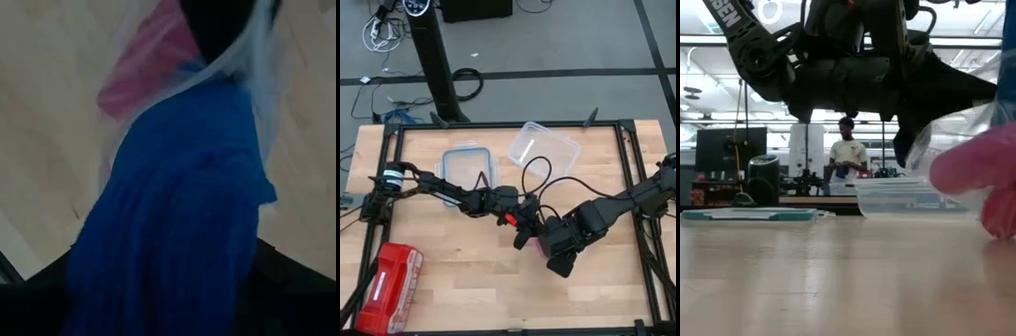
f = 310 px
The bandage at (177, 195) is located 3.7 cm from the end effector's fingertips.
